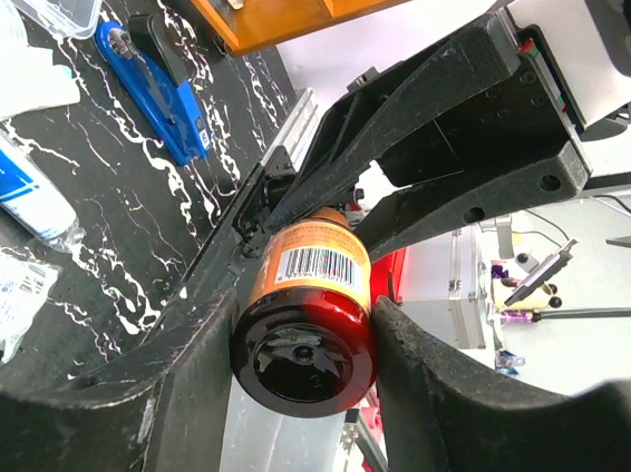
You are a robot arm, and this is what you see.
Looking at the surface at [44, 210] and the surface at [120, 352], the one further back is the surface at [120, 352].
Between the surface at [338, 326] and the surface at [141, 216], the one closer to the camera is the surface at [338, 326].
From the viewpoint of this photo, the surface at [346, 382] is 73 millimetres away.
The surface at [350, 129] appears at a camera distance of 208 millimetres.
